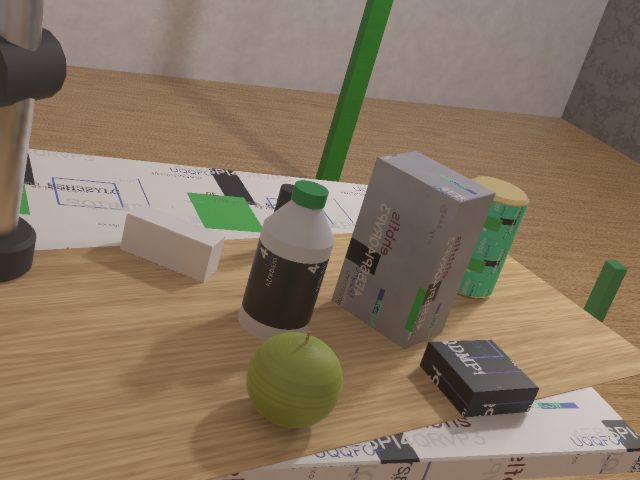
If I'm looking through this camera, how far away is the block at <172, 242> (m)? Round it.
Answer: I'd say 0.8 m.
I'd like to know the distance between the block at <172, 242> and the box at <411, 246>. (in m) Round it.
Answer: Somewhere around 0.2 m.
Point <318, 103> or the bottle at <288, 265>, which one's closer?
Answer: the bottle at <288, 265>
What is the distance between the camera and point <517, 8> (m)? Round it.
Answer: I'd estimate 4.1 m.
From the camera, how far is point <166, 87> (m)? Round it.
Answer: 3.3 m or so.
distance from camera to the box at <411, 246> (m)? Round it.
Answer: It's about 0.8 m away.
Now find how far point <479, 288> is from the bottle at <288, 265>. (in m) Round it.
Answer: I'd say 0.3 m.
How far is point <349, 371> from where the picture was taken (m)? Round it.
Answer: Looks like 0.8 m.
